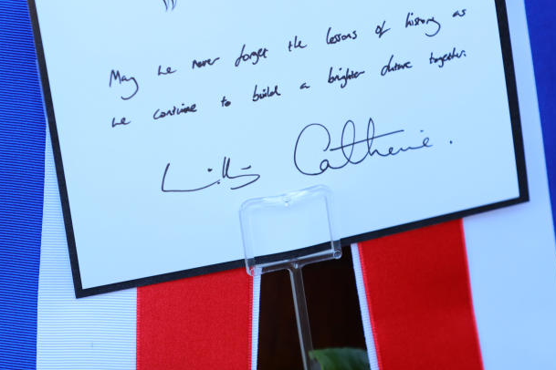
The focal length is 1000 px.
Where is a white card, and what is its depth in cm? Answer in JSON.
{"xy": [278, 82], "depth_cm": 34.8}
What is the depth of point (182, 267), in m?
0.348
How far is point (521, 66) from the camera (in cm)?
37.4
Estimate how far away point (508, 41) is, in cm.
36.7
